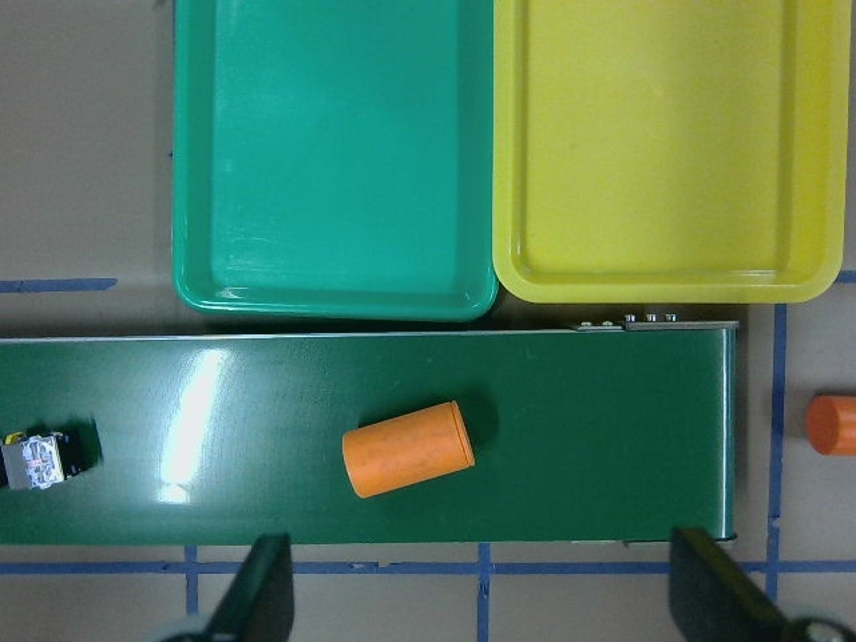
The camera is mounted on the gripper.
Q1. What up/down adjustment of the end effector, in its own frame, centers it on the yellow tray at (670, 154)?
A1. Move 6.3 inches up.

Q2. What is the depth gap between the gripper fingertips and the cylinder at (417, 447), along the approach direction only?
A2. That'd be 10.1 inches.

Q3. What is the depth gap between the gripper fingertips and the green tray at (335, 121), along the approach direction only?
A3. That'd be 14.0 inches.

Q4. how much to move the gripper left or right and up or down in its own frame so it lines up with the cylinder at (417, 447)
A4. It's 0.9 inches left and 2.0 inches down in the gripper's frame.

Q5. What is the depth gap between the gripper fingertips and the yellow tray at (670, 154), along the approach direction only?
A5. That'd be 13.8 inches.

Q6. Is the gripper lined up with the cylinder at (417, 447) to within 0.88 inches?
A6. No

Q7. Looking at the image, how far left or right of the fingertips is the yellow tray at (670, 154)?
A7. Looks like 7.1 inches right.

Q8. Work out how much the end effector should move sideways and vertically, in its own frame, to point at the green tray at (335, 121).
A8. Move 3.5 inches left and 7.4 inches up.

